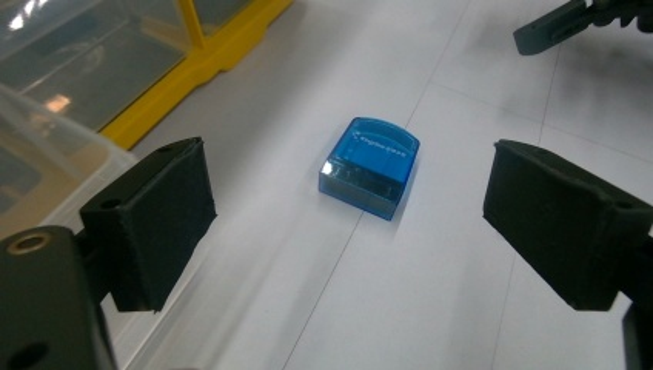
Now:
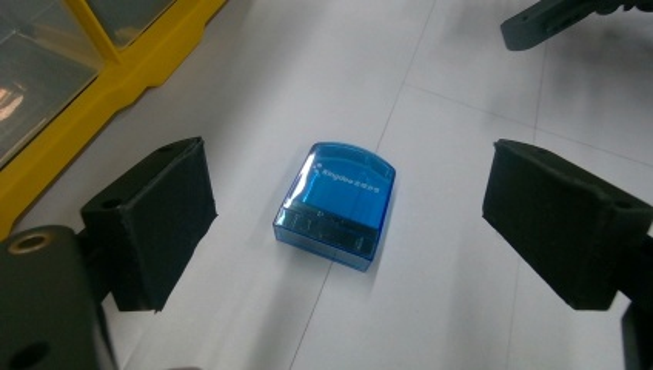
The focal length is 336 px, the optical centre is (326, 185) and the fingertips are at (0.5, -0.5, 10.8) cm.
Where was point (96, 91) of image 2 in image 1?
[183, 69]
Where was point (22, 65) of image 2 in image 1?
[129, 47]
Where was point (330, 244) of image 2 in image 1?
[364, 190]
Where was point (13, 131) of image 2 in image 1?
[118, 97]
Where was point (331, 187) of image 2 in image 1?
[367, 150]
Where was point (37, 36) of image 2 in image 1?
[143, 26]
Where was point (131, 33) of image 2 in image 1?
[212, 27]
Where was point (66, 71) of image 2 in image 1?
[163, 53]
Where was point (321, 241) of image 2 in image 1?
[357, 187]
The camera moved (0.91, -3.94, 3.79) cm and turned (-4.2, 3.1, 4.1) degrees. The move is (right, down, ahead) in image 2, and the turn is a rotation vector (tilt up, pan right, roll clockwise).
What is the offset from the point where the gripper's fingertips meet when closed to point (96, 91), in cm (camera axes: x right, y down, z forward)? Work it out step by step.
Match in image 1: (183, 69)
Lens distortion: small
With the camera's turn undone = (183, 69) rotated by (4.2, -3.1, -4.1) degrees = (147, 49)
Parallax in x = 147 - 96 = 51 px
Pixels from centre = 147 - 326 = -179 px
Depth = (focal length * move right - pixels from centre * move ahead) / parallax = (336 * 0.91 - (-179) * 3.79) / 51 = (305.76 - (-678.41)) / 51 = 984.17 / 51 = 19.3 cm
Right of the camera ≈ -13.4 cm
Down from the camera ≈ -5.4 cm
From the fingertips = (right, down, depth) - fingertips = (-13.4, -5.4, 19.3) - (0.5, -0.5, 10.8) = (-13.9, -4.9, 8.5) cm
Is that point where the fingertips would close? no
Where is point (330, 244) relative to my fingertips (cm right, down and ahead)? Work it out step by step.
Match in image 1: (364, 190)
Lens distortion: small
With the camera's turn undone = (364, 190) rotated by (4.2, -3.1, -4.1) degrees = (345, 163)
Parallax in y = 163 - 244 = -81 px
Pixels from centre = 163 - 185 = -22 px
Depth = (focal length * move down - pixels from centre * move ahead) / parallax = (336 * (-3.94) - (-22) * 3.79) / (-81) = (-1323.84 - (-83.38)) / (-81) = -1240.46 / (-81) = 15.3 cm
Right of the camera = (x - centre x) * depth / focal length = (330 - 326) * 15.3 / 336 = 0.2 cm
Down from the camera = (y - centre y) * depth / focal length = (244 - 185) * 15.3 / 336 = 2.7 cm
From the fingertips = (right, down, depth) - fingertips = (0.2, 2.7, 15.3) - (0.5, -0.5, 10.8) = (-0.3, 3.2, 4.5) cm
Is that point where the fingertips would close? no
